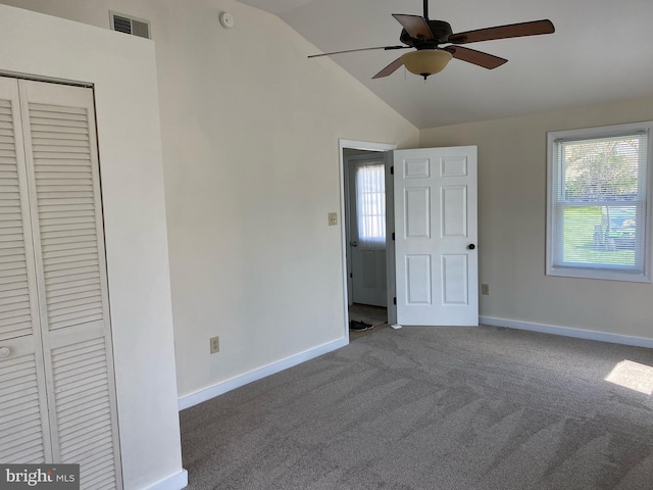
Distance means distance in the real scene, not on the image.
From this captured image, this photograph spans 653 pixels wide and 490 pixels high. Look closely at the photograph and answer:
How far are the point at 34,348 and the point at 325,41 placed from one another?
3275mm

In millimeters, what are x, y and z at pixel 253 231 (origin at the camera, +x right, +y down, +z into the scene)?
(-591, -112, 3617)

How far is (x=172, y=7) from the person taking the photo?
3.03 meters

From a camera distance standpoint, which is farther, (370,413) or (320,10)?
(320,10)

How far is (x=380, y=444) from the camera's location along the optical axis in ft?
8.70

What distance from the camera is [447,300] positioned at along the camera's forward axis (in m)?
5.01

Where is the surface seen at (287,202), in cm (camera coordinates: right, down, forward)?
(-34, -37, 388)

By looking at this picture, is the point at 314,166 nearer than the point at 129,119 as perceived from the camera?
No

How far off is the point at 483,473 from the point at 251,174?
8.47ft

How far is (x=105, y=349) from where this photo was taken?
2.00 m

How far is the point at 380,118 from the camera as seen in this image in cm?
479

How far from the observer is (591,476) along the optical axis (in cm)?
230

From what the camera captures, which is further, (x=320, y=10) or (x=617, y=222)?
(x=617, y=222)

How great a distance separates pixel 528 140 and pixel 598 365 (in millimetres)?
2283

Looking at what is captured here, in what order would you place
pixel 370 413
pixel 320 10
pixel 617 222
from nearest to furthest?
pixel 370 413 < pixel 320 10 < pixel 617 222

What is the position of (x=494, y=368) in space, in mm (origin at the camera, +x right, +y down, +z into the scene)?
(1419, 1039, 3775)

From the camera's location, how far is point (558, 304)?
181 inches

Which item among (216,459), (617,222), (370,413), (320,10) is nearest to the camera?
(216,459)

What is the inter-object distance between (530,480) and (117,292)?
2.23 metres

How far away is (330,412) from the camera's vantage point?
307 cm

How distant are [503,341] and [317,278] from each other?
1977mm

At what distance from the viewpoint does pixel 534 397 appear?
320 cm

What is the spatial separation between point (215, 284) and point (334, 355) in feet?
4.74
